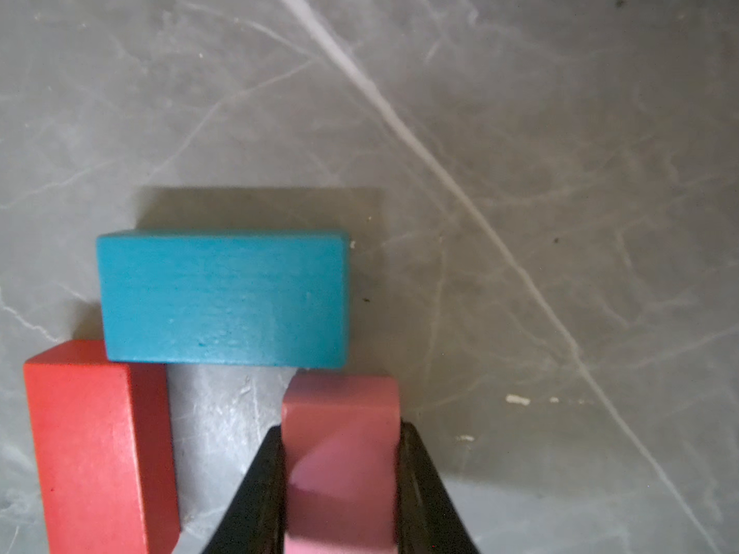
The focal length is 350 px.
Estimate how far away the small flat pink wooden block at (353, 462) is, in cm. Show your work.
Physical size ≈ 2.6 cm
Edges: (285, 462), (397, 462)
Size in the image = 397 − 285 = 112 px
Distance from the camera = focal length × physical size ÷ size in the image = 350 × 2.6 ÷ 112 = 8.1 cm
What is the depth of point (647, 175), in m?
0.084
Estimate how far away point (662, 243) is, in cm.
8.6
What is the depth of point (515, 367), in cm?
9.3
